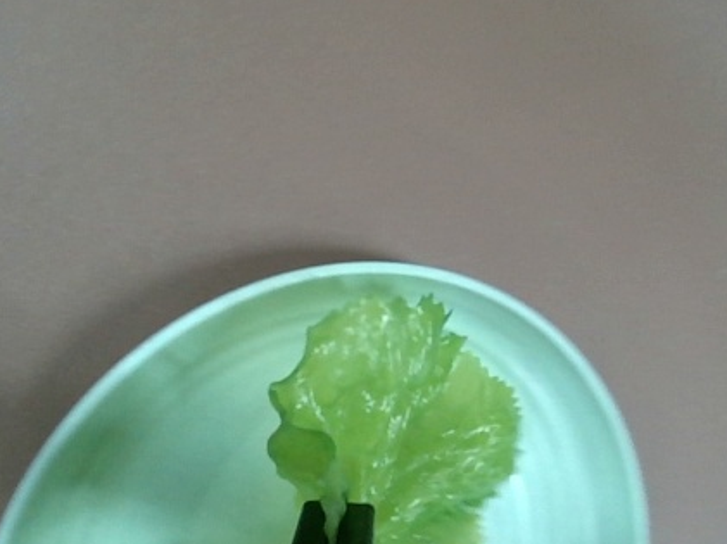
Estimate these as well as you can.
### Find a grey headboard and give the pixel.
Grey headboard not found.

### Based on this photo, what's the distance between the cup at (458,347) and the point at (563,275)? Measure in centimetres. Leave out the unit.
Cup not visible.

### Give a pixel on the lettuce, and its distance along the optical axis in centimetres.
(399,429), 18.1 cm

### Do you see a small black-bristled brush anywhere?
No.

